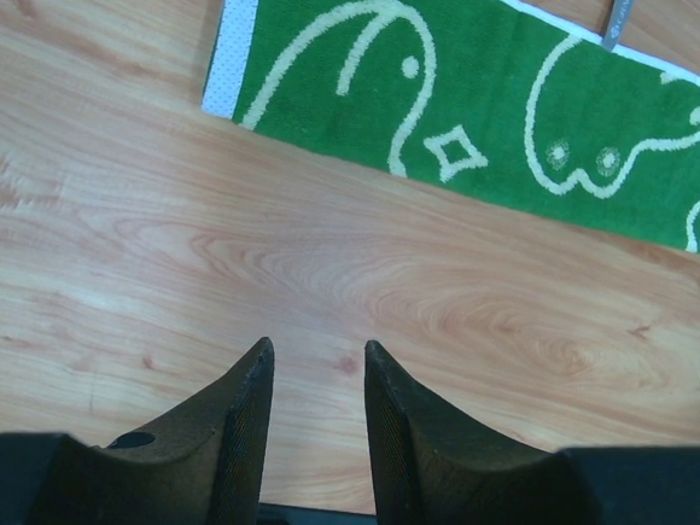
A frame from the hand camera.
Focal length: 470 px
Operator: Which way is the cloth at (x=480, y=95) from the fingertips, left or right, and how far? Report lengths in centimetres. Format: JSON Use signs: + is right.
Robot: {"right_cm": 10.0}
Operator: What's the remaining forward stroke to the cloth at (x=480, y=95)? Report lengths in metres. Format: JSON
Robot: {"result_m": 0.202}
